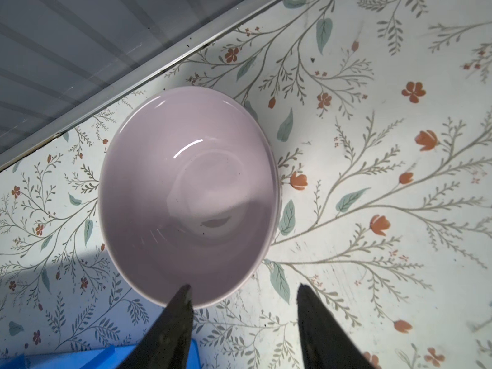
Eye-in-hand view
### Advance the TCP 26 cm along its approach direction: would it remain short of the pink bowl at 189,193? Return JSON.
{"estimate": false}

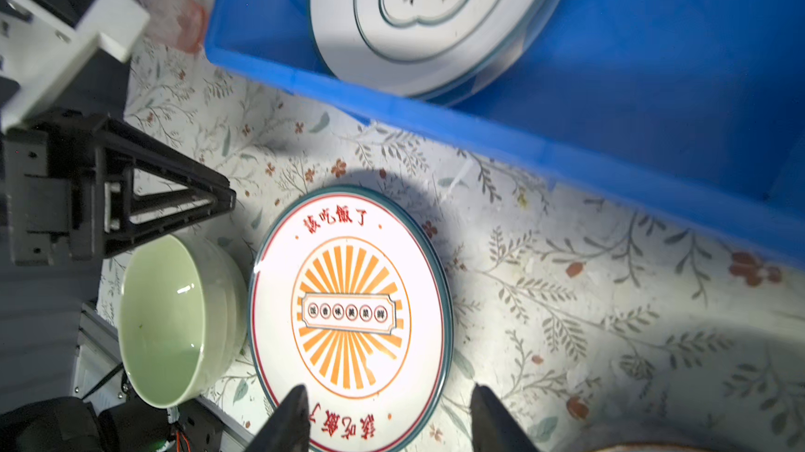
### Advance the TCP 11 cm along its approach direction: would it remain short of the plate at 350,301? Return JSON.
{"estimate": true}

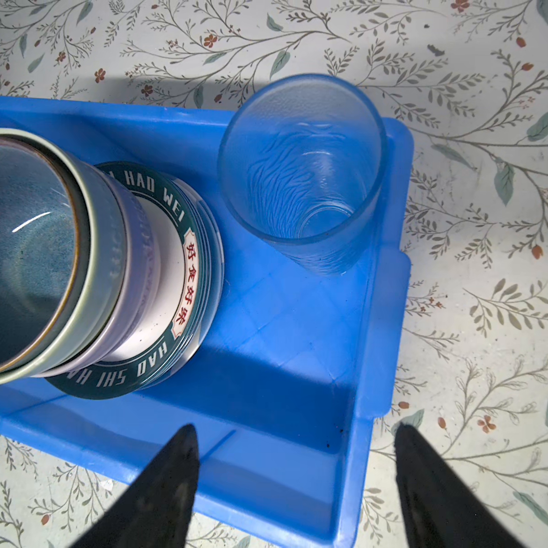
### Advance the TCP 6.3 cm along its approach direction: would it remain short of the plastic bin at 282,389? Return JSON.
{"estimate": true}

